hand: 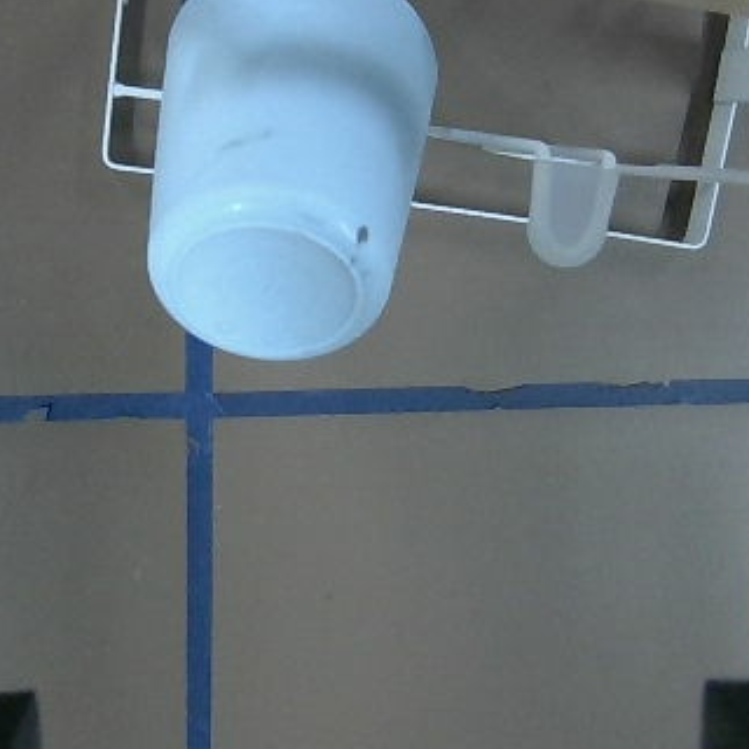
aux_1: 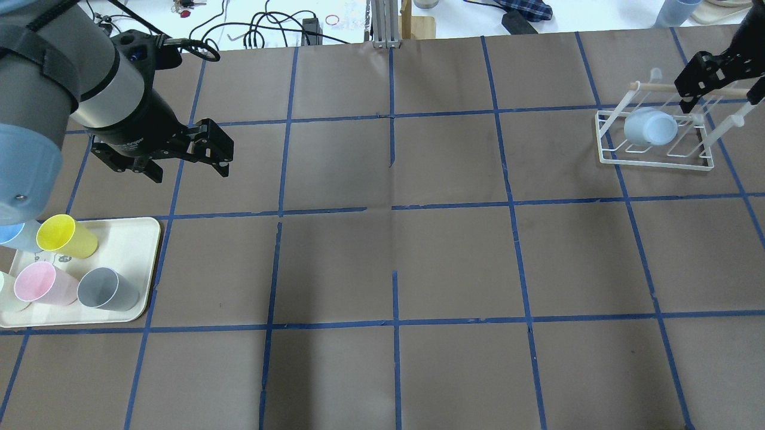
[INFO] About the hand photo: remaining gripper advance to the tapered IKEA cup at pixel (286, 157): 9.1 cm
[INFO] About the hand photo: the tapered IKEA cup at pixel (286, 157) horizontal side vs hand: left
